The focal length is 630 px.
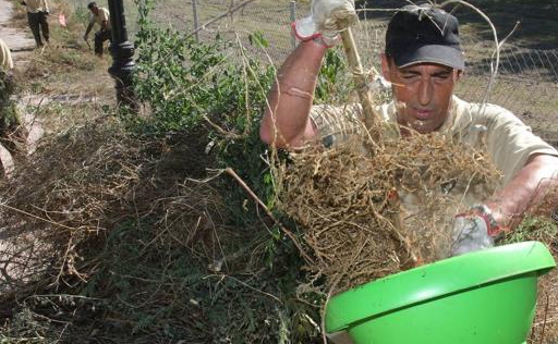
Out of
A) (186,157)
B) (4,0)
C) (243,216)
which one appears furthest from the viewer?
(4,0)

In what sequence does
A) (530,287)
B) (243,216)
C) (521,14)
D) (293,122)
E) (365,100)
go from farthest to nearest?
(521,14) → (243,216) → (293,122) → (365,100) → (530,287)

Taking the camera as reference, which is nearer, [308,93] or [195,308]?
[308,93]

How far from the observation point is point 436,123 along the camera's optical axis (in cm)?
216

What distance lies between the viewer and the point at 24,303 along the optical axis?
2.46m

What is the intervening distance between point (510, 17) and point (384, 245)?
1851cm

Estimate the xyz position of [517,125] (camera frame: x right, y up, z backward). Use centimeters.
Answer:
(81, 16, -216)

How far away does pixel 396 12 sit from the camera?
7.43 ft

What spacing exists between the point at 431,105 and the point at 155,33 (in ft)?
7.99

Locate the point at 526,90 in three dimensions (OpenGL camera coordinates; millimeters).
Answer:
(3579, 1172, -9109)

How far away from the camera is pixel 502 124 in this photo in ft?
7.14

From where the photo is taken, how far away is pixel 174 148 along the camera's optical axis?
2.97m

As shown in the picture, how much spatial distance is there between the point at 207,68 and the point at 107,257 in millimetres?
1662

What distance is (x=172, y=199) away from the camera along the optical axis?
257 cm

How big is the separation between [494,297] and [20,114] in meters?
4.37

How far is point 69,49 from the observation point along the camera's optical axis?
12779mm

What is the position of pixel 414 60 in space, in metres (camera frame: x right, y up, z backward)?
(0.45, 0.37, -2.10)

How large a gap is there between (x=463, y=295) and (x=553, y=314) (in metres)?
1.46

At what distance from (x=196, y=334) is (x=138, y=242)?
17.5 inches

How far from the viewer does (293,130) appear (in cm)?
202

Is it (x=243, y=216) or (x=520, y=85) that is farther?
(x=520, y=85)

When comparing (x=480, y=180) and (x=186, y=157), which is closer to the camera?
(x=480, y=180)

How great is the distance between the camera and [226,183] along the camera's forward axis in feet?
8.40
